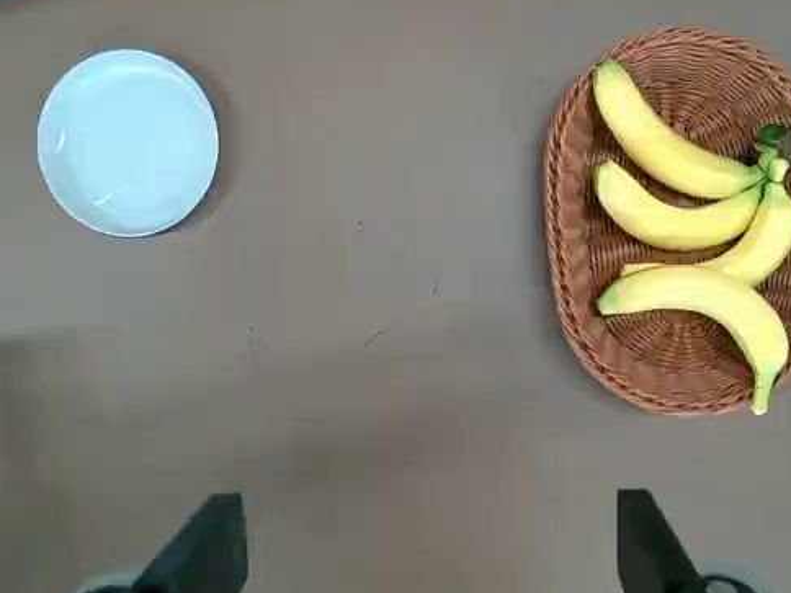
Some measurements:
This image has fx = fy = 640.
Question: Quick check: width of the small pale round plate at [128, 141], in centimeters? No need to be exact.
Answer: 19 centimeters

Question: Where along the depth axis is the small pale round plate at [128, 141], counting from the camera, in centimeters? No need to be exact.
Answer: 64 centimeters

